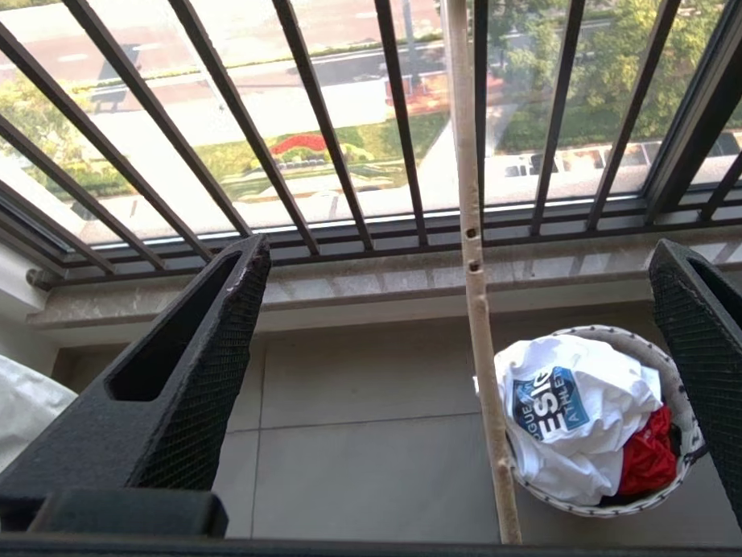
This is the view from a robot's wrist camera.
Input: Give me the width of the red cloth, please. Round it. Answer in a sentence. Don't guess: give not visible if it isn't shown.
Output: My estimate is 10 centimetres.
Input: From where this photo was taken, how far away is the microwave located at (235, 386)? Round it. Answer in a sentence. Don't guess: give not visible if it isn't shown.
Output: not visible
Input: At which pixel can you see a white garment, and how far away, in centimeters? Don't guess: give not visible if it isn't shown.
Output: (583, 404), 92 centimetres
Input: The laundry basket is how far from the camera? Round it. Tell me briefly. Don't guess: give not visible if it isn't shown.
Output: 106 centimetres.
